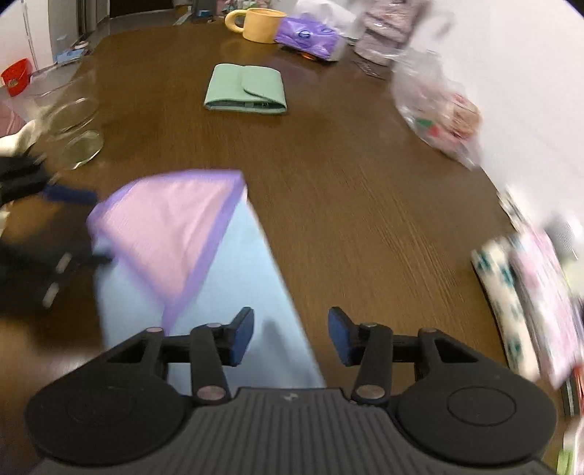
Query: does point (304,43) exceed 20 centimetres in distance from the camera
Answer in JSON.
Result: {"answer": true}
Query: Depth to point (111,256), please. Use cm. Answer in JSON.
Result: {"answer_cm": 19.2}
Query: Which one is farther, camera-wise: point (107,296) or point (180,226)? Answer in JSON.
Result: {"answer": "point (180,226)"}
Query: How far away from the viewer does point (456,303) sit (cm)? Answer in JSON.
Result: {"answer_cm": 26.4}
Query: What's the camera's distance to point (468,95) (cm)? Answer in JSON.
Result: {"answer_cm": 45.9}
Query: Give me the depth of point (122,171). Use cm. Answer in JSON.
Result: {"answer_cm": 23.6}
